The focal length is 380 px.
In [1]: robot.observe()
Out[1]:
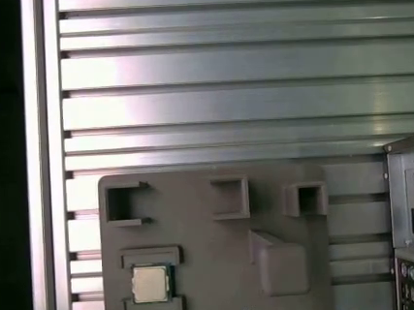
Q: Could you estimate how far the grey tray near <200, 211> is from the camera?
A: 36.6 cm
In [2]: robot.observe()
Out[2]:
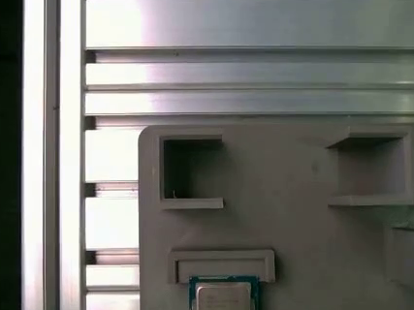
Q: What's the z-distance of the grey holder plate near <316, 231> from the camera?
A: 21.6 cm
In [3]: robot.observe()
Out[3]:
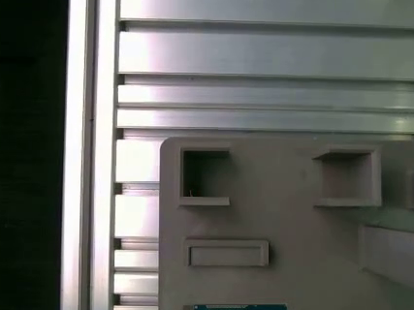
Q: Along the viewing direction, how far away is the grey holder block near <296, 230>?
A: 26.6 cm
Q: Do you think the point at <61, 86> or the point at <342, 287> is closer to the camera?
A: the point at <342, 287>
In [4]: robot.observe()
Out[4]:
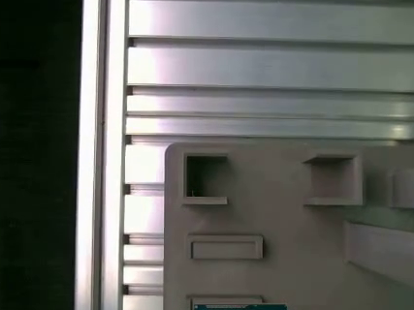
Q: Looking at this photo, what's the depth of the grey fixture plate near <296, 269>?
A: 29.2 cm
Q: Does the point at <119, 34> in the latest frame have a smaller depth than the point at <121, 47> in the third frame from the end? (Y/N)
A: N
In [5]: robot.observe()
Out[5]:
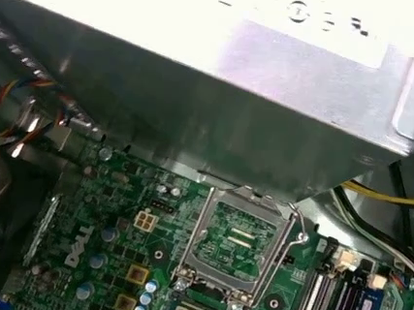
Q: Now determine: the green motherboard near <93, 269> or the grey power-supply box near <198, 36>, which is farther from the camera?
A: the green motherboard
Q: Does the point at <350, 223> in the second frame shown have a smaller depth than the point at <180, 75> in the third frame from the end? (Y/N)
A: Y
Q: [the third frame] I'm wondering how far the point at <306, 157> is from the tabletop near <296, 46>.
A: 8.4 cm
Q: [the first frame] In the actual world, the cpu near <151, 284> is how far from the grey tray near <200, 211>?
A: 8.1 cm
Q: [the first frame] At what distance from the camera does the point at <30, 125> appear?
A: 38.4 cm
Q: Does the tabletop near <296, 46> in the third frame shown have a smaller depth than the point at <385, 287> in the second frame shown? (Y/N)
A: N
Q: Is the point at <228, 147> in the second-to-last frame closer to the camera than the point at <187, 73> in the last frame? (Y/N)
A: N
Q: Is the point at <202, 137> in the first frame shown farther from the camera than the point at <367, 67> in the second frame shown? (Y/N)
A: Y
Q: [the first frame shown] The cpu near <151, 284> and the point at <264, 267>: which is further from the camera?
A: the cpu near <151, 284>
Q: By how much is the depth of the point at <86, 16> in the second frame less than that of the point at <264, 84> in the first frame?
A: 14.9 cm
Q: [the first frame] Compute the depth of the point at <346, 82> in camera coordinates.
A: 38.8 cm
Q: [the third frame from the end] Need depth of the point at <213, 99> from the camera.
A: 28.5 cm
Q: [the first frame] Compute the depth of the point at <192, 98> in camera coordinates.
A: 38.6 cm
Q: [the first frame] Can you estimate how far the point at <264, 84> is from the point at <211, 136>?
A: 7.4 cm
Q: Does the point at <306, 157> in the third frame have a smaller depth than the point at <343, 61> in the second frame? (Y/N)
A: N
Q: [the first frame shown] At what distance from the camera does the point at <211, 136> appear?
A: 38.2 cm
